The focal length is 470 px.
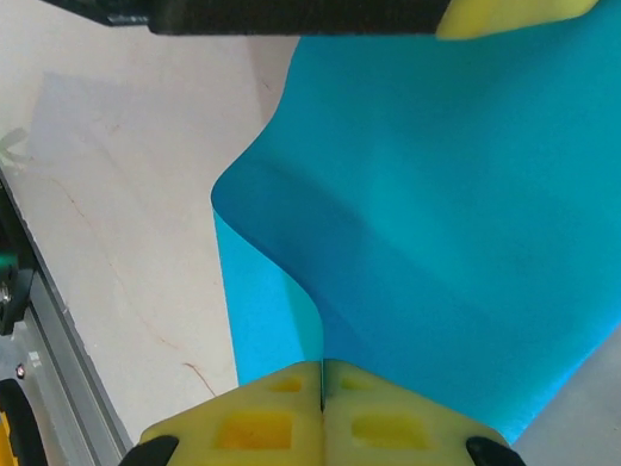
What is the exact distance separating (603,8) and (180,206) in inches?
5.48

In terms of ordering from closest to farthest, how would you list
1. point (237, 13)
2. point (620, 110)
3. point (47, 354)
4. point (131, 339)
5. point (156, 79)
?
point (237, 13), point (620, 110), point (156, 79), point (131, 339), point (47, 354)

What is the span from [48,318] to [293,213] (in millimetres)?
218

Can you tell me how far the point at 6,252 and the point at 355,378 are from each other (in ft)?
0.974

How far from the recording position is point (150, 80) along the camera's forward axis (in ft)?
0.600

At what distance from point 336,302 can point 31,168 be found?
0.819 feet

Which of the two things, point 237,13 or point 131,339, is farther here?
point 131,339

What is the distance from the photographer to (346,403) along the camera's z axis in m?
0.074

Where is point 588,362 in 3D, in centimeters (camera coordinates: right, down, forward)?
(5.0, 2.3, 8.4)

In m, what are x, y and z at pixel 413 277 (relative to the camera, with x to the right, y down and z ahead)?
(0.023, 0.010, 0.105)

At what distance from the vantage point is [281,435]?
0.241ft

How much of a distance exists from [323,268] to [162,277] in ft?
0.286

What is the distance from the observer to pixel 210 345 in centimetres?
16.4

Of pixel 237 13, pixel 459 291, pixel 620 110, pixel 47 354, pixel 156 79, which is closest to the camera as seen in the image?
pixel 237 13

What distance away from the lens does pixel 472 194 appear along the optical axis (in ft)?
0.308

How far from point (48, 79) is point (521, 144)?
266mm

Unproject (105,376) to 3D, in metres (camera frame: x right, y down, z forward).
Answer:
(-0.097, 0.068, 0.224)

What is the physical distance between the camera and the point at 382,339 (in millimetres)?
111

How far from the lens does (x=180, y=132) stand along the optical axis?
17.1cm

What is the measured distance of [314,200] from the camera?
123 millimetres

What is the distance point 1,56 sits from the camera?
321mm

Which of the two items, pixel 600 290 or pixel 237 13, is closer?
pixel 237 13

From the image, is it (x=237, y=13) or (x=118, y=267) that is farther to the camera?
(x=118, y=267)
